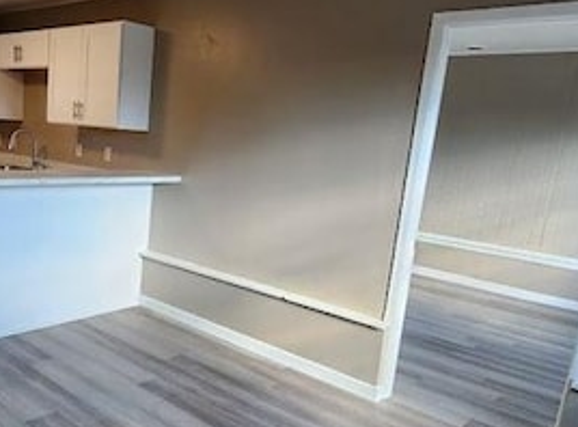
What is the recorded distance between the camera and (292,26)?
354 centimetres

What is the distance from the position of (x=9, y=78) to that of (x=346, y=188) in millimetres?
3487

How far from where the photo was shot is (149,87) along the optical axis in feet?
13.7

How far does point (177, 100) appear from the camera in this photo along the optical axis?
4.07 metres

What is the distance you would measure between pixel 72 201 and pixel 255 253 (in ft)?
4.06

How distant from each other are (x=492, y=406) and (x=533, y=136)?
3132 mm

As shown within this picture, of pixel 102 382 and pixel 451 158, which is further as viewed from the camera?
pixel 451 158

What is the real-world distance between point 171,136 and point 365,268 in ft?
5.52

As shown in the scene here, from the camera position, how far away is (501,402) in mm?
3521

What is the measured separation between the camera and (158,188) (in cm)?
423

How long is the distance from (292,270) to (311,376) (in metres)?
0.63

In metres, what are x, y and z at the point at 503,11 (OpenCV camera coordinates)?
(0.89, -0.87, 2.95)

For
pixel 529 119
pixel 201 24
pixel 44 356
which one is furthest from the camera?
pixel 529 119

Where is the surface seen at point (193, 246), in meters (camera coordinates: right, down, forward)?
(-0.69, 0.24, 4.05)

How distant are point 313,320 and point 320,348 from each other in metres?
0.17

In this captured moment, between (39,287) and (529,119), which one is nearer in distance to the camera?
(39,287)

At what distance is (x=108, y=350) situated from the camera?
11.2ft

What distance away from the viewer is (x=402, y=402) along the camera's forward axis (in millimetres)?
3341

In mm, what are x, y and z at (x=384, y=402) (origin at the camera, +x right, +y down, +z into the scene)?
(484, 1035, 3311)

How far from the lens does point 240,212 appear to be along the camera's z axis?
3809 millimetres

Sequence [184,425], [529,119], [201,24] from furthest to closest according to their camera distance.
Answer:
[529,119] → [201,24] → [184,425]

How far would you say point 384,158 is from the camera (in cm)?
329

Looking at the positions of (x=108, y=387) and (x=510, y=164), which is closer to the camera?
(x=108, y=387)
